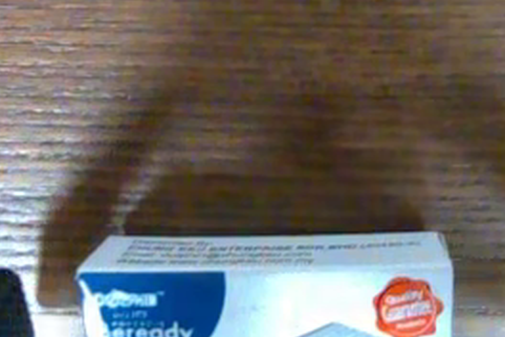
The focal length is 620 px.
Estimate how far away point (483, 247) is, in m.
0.099
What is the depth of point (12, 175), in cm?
10.0
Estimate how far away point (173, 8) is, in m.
0.095
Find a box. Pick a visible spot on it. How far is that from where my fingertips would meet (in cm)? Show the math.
Where the fingertips would meet: pixel (309, 299), depth ≈ 9.5 cm
Box: pixel (251, 328), depth ≈ 8.4 cm
Ahead = object depth - fingertip depth = 8.4 - 9.5 = -1.1 cm
Right of the fingertips ≈ -0.8 cm
Down from the fingertips ≈ 0.0 cm
Total distance = √(ahead² + right² + down²) = √((-1.1)² + (-0.8)² + 0.0²) = 1.4 cm
